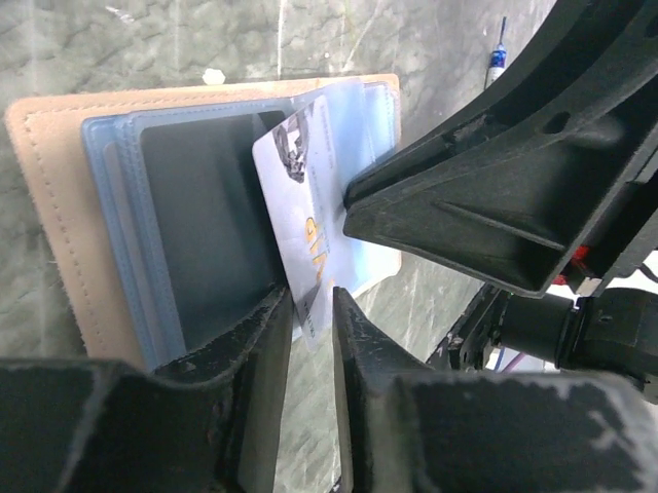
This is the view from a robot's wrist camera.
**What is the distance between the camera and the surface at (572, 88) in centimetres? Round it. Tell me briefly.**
Depth: 12cm.

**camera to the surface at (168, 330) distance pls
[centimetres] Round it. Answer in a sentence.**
That's 12cm.

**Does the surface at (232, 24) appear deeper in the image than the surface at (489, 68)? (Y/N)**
N

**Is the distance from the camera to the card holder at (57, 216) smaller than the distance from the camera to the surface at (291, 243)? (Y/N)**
Y

